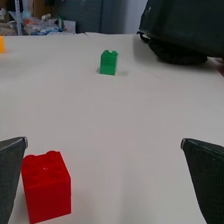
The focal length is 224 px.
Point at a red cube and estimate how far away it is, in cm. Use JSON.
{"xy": [47, 187], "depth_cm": 14.7}
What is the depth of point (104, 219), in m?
0.166
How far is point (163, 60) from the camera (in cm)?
56.8
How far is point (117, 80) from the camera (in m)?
0.427
